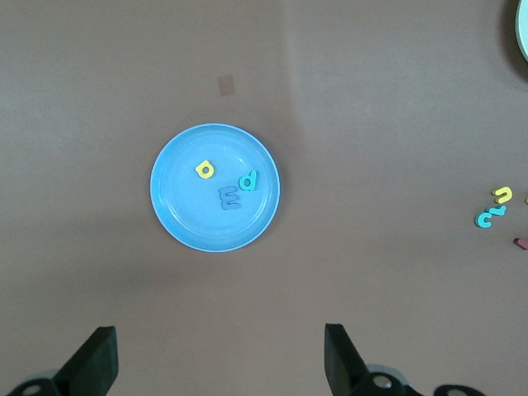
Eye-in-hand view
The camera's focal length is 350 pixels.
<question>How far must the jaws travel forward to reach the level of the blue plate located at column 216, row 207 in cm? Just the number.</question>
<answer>39.8</answer>
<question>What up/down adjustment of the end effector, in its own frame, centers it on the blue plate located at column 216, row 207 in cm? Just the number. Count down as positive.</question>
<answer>-1.3</answer>
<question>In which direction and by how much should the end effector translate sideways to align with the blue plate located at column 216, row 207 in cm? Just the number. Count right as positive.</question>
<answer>-3.5</answer>
